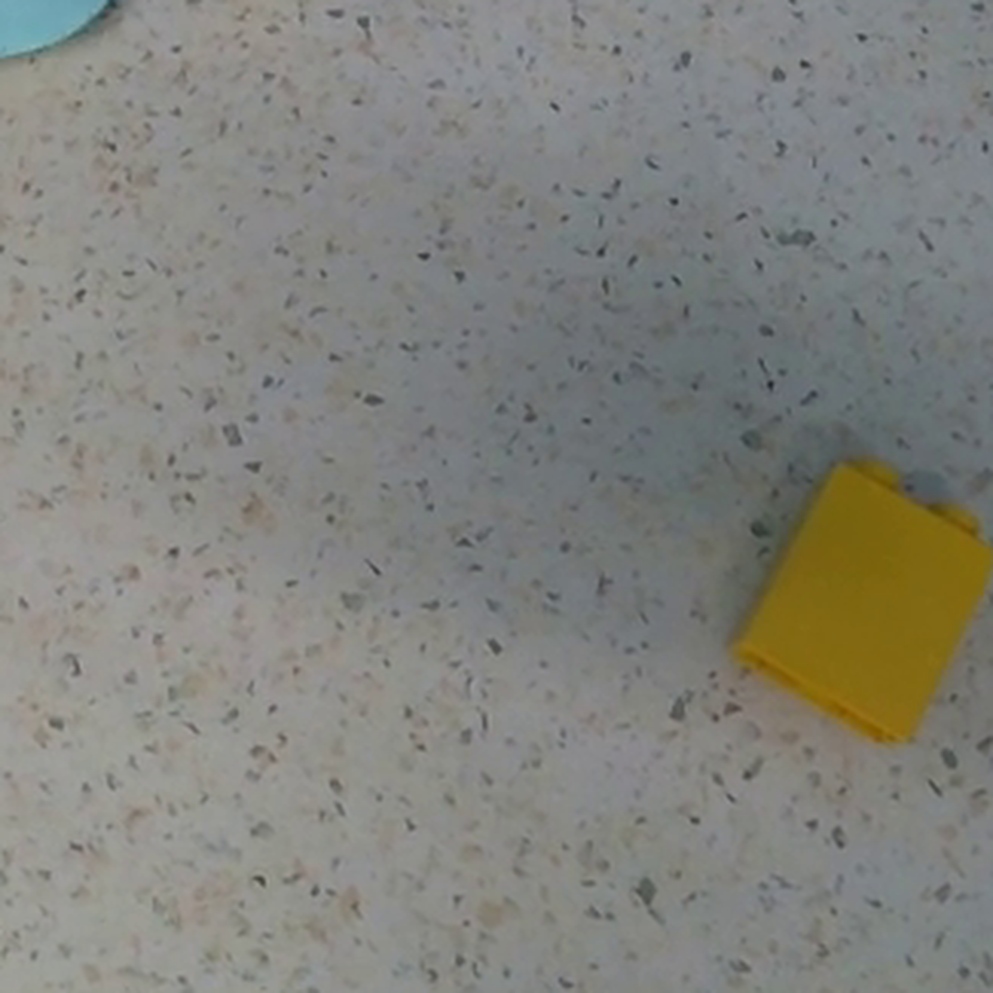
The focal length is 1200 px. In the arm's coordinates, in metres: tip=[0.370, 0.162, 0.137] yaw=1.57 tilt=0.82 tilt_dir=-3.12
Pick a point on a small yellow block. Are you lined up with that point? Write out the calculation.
Small yellow block: pixel (872, 594)
Where the gripper would land, going straight down: (457, 814)
Error right in the picture ≈ 0.072 m
Error up in the picture ≈ 0.035 m
Picture right, in the arm's axes = (cos(yaw), sin(yaw)) = (cos(1.57), sin(1.57)) = (0.001, 1.000)
Picture up, in the arm's axes = (-sin(yaw), cos(yaw)) = (-1.000, 0.001)
Move = error right * picture right + error up * picture up = 0.072 * (0.001, 1.000) + 0.035 * (-1.000, 0.001) = (-0.035, 0.072) m
New position = tip + move = (0.370, 0.162) + (-0.035, 0.072) = (0.335, 0.234) m
Length of the move = sqrt((-0.035)^2 + 0.072^2) = 0.080 m
Lined up (within 0.02 m)? 0.080 >= 0.02, so no
